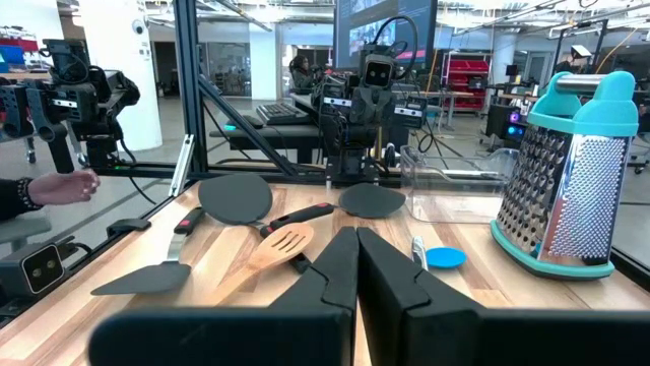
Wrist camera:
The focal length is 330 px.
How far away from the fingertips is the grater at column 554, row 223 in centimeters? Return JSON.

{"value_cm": 41.1}

